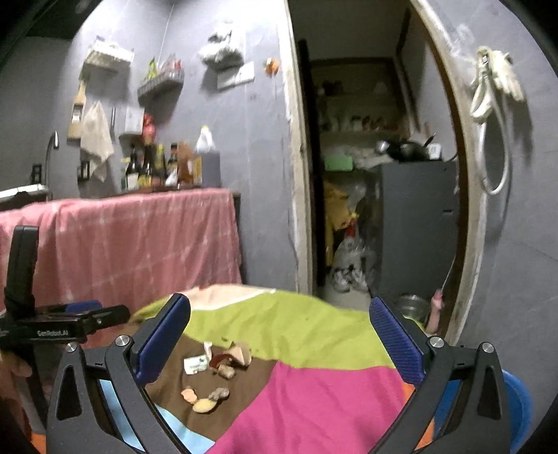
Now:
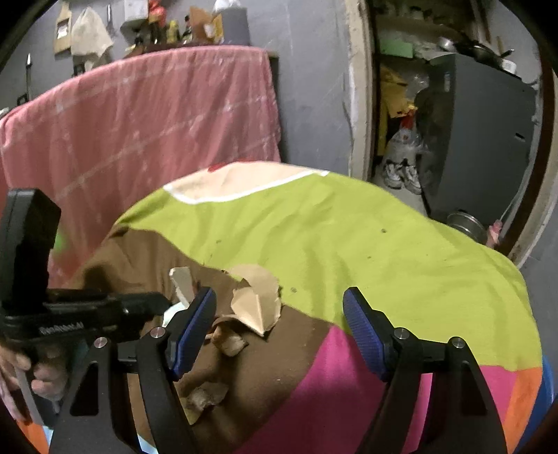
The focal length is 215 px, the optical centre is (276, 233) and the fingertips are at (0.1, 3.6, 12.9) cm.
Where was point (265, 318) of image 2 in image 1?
[244, 359]
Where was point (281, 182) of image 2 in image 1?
[245, 298]
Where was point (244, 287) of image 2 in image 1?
[233, 346]
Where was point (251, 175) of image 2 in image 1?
[226, 293]
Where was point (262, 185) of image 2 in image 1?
[233, 299]
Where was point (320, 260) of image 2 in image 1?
[269, 336]
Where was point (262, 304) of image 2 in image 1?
[242, 353]
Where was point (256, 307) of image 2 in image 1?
[240, 354]
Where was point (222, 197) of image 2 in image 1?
[209, 306]
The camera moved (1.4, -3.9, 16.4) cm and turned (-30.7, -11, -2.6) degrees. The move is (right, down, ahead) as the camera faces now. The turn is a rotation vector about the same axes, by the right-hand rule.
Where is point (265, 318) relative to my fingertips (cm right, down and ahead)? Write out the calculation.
Match in image 1: (244, 359)
Lens distortion: too large to triangulate
Estimated depth: about 12.9 cm
Right of the camera: about -0.7 cm
Down from the camera: about 5.4 cm
Offset = (right, down, depth) - fingertips = (-0.7, 5.4, 12.9) - (0.1, 3.6, 12.9) = (-0.8, 1.8, 0.0) cm
Between the fingers? maybe
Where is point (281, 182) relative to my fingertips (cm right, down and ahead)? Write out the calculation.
Match in image 1: (245, 298)
Lens distortion: small
With the camera's turn undone = (245, 298) rotated by (30.7, 11, 2.6) degrees = (287, 179)
Shift in x = 287 - 281 = 6 px, too small to triangulate
Estimated depth: about 26.4 cm
Right of the camera = (x - centre x) * depth / focal length = (281 - 276) * 26.4 / 215 = 0.6 cm
Down from the camera = (y - centre y) * depth / focal length = (182 - 233) * 26.4 / 215 = -6.3 cm
Offset = (right, down, depth) - fingertips = (0.6, -6.3, 26.4) - (0.1, 3.6, 12.9) = (0.5, -9.9, 13.5) cm
Between the fingers? no
